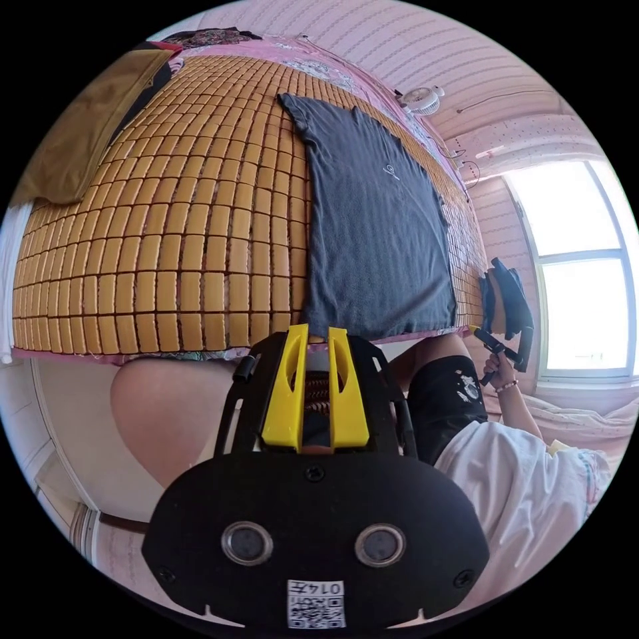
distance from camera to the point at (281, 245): 21.4 cm
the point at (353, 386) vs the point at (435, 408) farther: the point at (435, 408)
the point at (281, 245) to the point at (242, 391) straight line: 18.9 cm
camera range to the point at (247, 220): 18.8 cm
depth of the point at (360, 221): 28.1 cm
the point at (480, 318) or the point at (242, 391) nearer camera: the point at (242, 391)
